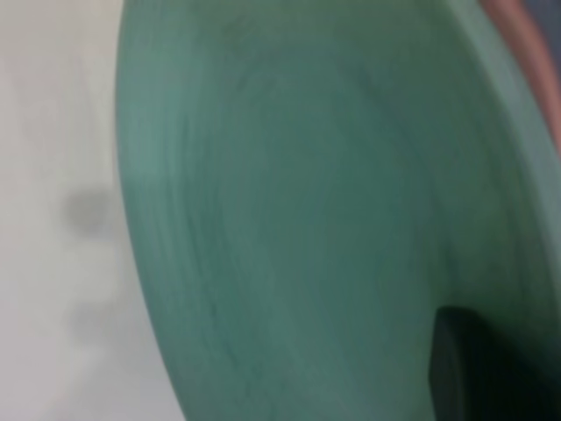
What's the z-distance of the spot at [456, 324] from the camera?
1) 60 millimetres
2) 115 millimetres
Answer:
2
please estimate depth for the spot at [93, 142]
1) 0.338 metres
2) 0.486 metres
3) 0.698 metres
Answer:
1
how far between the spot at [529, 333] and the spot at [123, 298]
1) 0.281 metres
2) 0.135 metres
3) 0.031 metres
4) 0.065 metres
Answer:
1
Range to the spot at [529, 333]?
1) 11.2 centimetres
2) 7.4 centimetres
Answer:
1
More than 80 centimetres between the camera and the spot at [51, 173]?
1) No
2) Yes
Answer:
1
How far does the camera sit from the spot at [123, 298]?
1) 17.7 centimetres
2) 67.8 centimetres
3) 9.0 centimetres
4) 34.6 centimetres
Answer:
4
